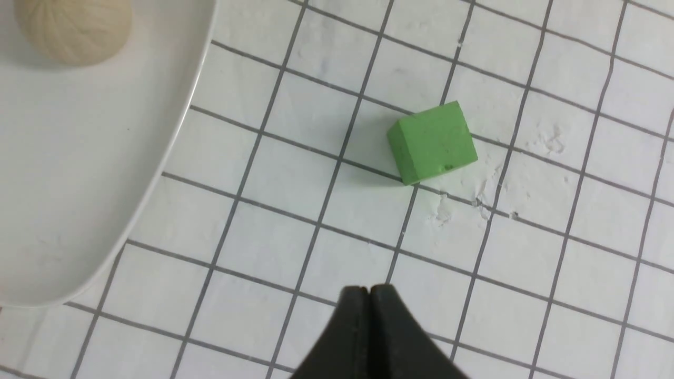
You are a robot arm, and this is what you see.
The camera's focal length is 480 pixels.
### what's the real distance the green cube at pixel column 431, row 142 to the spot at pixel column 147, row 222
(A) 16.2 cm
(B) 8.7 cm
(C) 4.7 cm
A

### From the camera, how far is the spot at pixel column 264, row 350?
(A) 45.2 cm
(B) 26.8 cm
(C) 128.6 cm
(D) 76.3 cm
B

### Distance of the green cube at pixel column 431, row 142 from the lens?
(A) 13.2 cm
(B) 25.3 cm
B

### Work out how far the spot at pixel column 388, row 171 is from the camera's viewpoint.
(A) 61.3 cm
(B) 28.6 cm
B

